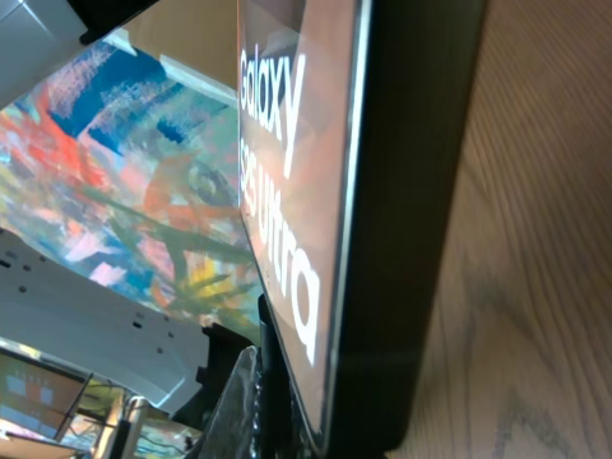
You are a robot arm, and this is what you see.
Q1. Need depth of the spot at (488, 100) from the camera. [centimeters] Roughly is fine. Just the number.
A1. 42

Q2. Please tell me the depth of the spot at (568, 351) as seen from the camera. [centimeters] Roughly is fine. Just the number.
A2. 26

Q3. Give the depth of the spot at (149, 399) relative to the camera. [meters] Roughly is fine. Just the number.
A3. 0.31

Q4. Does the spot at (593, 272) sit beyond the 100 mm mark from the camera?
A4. yes

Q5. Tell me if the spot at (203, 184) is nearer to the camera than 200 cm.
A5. yes

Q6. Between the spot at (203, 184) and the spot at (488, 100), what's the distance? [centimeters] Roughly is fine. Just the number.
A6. 68

